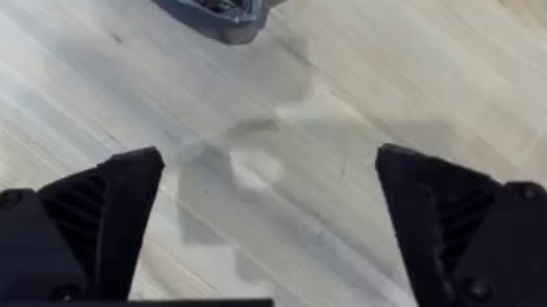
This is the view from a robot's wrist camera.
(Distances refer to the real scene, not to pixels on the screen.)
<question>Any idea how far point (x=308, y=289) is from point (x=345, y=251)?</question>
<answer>4.3 centimetres.</answer>
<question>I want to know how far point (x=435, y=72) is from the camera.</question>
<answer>37.4 centimetres.</answer>
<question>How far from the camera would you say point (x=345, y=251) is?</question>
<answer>38.5 centimetres.</answer>
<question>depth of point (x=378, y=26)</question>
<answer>36.8 centimetres.</answer>
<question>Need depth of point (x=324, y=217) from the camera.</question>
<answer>38.1 centimetres.</answer>
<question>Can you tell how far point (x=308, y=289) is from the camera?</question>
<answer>38.7 centimetres.</answer>
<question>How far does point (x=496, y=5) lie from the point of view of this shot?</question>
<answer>37.0 centimetres.</answer>
